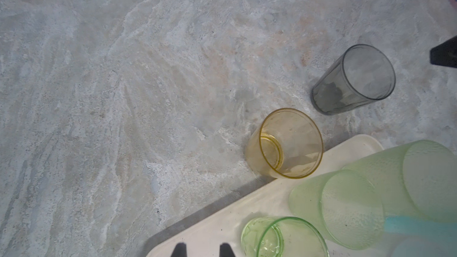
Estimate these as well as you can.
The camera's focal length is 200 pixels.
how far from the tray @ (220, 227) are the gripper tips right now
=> ~17.7cm
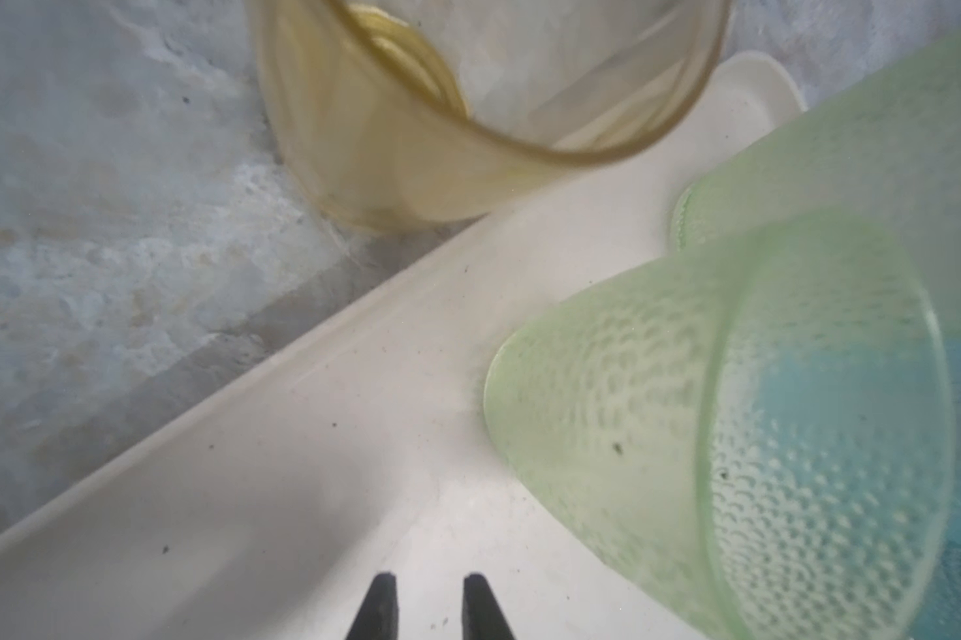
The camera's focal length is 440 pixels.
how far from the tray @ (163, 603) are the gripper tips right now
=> ~6.3cm
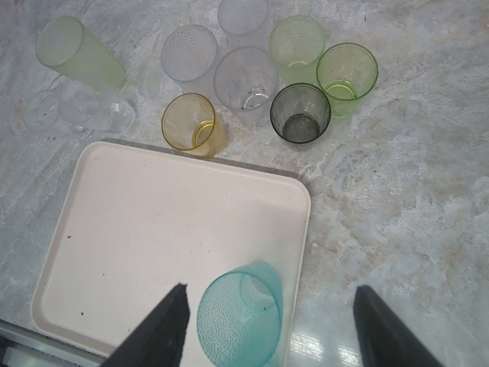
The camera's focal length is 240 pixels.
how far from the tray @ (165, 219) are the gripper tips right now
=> ~32.2cm
